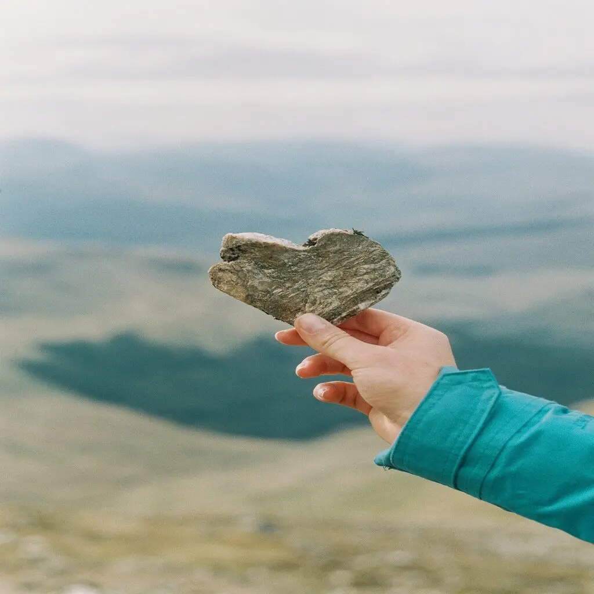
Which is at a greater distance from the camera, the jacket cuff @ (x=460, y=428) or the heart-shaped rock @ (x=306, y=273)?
heart-shaped rock
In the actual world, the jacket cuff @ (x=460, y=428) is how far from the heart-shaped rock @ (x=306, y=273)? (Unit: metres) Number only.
0.26
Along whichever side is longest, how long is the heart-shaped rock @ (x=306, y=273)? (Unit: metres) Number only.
0.17
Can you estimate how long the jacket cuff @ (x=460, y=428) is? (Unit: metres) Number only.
0.11
